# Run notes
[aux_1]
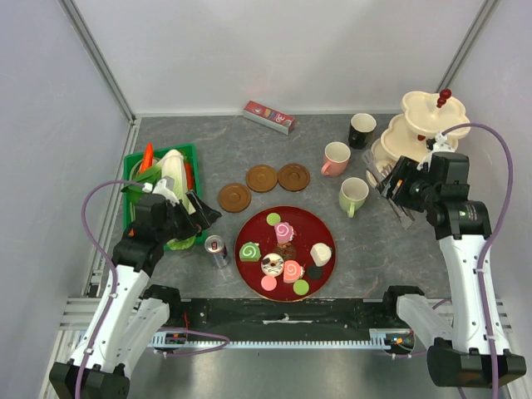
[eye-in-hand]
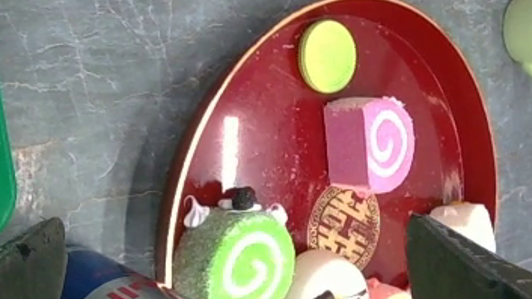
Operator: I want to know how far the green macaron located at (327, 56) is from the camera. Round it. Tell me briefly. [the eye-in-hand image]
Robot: About 36 centimetres.
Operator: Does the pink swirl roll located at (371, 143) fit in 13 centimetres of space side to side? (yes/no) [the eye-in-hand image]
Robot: Yes
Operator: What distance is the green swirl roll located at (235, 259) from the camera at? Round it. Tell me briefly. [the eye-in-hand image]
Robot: 29 centimetres or so.
